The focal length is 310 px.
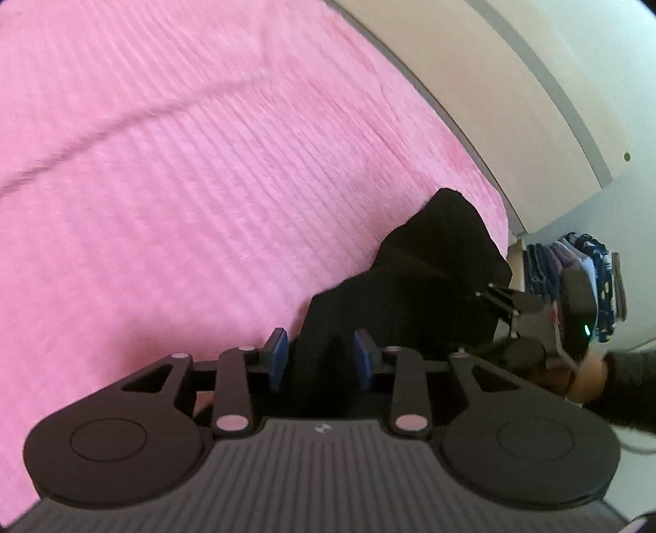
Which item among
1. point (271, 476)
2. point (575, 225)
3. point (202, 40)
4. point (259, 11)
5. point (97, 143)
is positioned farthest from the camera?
point (575, 225)

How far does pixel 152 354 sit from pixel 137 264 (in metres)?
0.058

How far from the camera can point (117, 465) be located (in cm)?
4.2

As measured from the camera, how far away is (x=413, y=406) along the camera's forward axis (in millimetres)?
68

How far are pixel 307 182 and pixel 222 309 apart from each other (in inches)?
6.18

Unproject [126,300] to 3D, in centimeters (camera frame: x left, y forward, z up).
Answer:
(12.0, 16.2, -1.8)

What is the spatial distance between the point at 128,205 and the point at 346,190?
22.0cm

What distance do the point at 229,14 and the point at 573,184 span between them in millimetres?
943

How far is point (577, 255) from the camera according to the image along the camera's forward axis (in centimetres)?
65.1

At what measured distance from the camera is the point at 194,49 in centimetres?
27.8

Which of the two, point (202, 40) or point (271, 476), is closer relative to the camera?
point (271, 476)

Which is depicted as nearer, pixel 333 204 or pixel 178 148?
pixel 178 148

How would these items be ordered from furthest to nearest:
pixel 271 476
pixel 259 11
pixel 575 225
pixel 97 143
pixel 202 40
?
pixel 575 225 > pixel 259 11 > pixel 202 40 > pixel 97 143 > pixel 271 476

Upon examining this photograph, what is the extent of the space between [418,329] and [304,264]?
0.116m

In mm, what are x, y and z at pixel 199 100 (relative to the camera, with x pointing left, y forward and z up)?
(123, 256, 167)

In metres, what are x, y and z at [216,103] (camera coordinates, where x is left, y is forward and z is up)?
(0.108, 0.268, 0.167)

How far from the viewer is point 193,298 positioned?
0.190 meters

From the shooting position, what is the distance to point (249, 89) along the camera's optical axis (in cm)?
30.5

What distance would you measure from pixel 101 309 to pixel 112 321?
1.0 cm

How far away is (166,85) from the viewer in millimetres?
237

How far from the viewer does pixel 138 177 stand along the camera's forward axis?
0.636 ft

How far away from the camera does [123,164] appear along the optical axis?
189 millimetres

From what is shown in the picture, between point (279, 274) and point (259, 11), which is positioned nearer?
point (279, 274)
